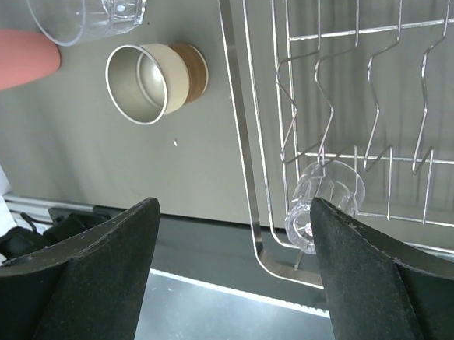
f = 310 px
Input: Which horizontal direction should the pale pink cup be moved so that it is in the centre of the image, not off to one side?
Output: Right
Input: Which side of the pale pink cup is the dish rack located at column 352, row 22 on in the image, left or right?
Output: Right
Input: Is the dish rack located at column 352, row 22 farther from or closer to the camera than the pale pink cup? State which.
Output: Closer
